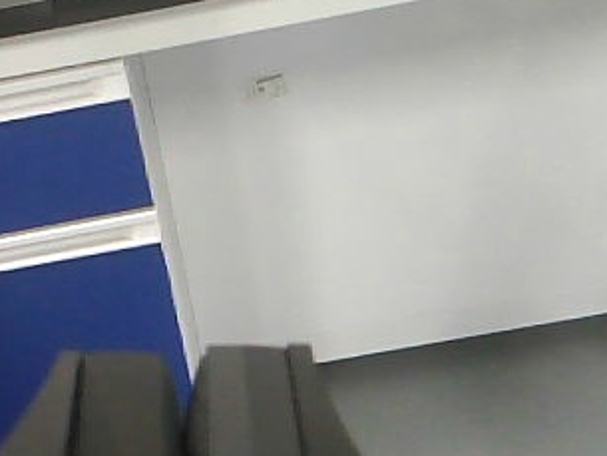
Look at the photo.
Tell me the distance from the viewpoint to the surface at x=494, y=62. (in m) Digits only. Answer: 1.24
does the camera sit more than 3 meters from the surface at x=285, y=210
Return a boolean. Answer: False
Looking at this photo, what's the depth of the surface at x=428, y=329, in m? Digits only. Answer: 1.44
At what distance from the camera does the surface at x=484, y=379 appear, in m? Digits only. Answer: 1.39
